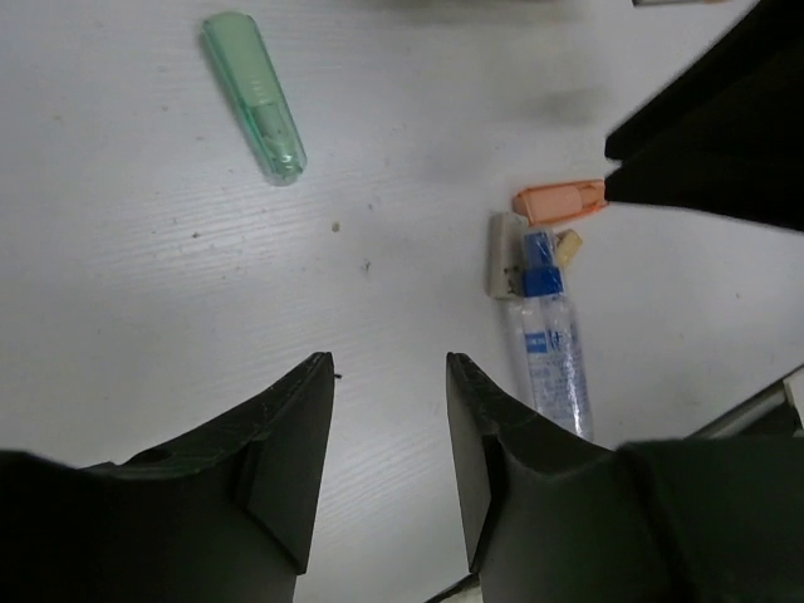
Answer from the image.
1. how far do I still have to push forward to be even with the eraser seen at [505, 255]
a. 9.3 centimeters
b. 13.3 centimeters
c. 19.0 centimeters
b.
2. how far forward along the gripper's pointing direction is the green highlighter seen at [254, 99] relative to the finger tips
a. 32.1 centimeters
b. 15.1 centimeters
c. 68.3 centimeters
b.
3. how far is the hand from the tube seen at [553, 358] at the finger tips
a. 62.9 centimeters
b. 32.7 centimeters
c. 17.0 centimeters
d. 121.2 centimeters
c.
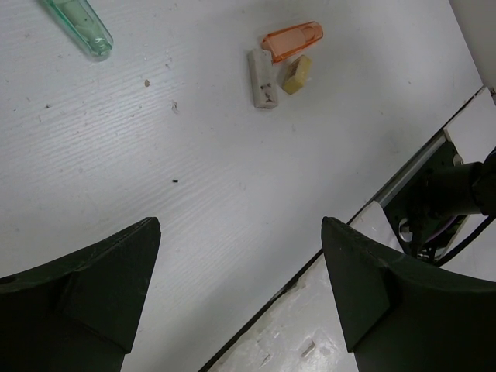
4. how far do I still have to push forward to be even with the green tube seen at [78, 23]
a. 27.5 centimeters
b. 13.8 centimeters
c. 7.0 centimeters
b.
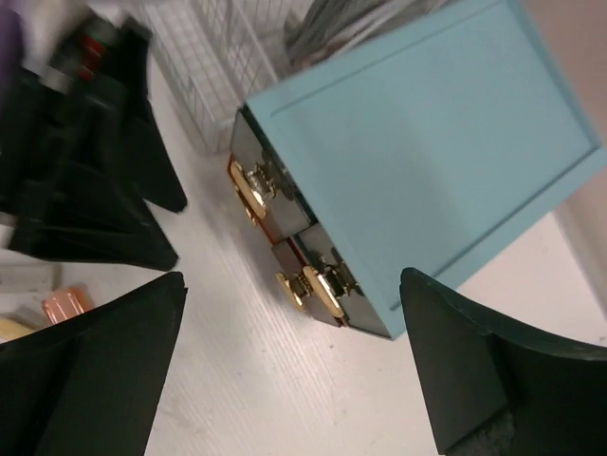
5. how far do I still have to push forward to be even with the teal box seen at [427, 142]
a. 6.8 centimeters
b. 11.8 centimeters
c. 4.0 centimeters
b.
